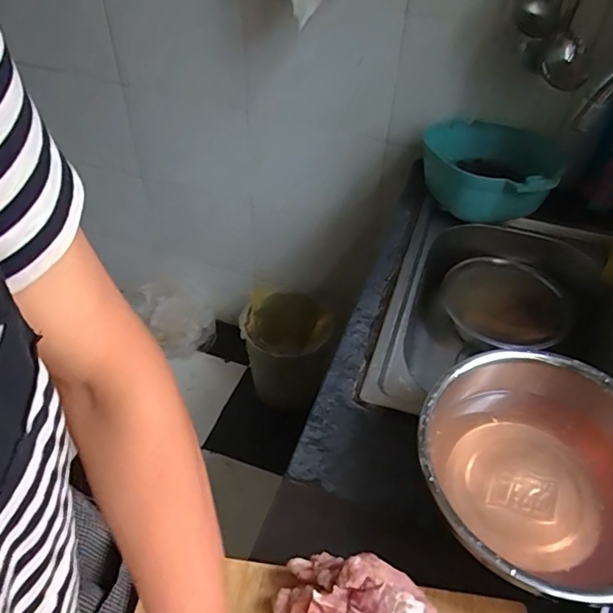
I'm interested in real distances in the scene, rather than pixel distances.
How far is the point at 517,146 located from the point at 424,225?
232mm

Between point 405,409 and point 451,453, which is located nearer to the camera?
point 451,453

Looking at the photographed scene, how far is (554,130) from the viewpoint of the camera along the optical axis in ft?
2.937

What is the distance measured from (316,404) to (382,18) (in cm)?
67.4

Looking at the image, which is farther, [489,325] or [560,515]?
[489,325]

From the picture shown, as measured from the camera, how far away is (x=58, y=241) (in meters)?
0.240

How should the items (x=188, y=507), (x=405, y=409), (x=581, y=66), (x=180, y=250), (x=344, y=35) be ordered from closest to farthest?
1. (x=188, y=507)
2. (x=405, y=409)
3. (x=581, y=66)
4. (x=344, y=35)
5. (x=180, y=250)

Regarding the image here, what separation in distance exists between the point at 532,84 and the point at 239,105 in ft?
2.106

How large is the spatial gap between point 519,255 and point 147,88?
944 millimetres

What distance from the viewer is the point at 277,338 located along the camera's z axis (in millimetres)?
1394

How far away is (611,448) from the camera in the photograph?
0.515 metres

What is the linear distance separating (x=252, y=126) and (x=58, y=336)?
1046mm

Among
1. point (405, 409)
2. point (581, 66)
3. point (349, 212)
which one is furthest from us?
point (349, 212)

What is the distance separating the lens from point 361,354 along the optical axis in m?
0.698

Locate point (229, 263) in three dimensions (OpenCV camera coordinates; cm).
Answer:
(-22.4, -12.5, 151.7)

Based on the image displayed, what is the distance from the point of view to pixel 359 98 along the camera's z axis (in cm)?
102.9

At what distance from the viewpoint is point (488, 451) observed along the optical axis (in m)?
0.554

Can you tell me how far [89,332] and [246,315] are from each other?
1.031 m

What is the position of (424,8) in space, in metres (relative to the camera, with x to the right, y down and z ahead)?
(0.197, -0.494, 0.845)

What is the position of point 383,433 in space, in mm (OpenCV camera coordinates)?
(94, 155, 613)

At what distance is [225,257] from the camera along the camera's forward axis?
59.41 inches

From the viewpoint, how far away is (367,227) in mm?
1248

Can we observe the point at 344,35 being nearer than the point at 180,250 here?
Yes
